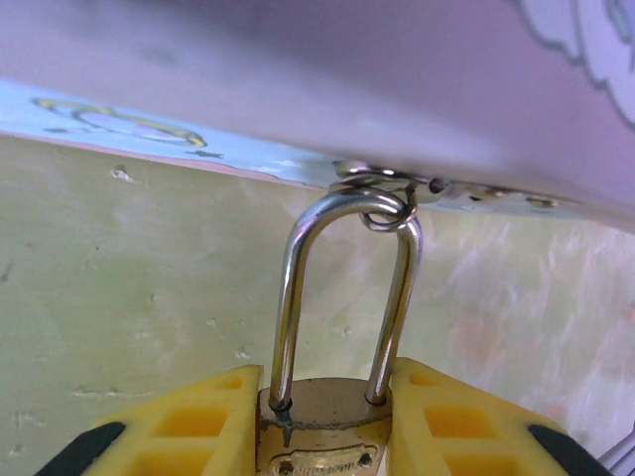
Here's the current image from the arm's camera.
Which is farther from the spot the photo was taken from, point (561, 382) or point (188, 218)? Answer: point (561, 382)
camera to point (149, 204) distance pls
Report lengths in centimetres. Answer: 8.6cm
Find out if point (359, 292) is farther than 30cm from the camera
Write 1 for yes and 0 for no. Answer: 0
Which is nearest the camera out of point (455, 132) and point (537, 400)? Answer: point (455, 132)
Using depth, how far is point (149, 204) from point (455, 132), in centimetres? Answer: 6.6cm
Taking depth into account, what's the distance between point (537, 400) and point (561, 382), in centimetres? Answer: 3.7cm
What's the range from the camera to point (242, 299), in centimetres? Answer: 10.3cm
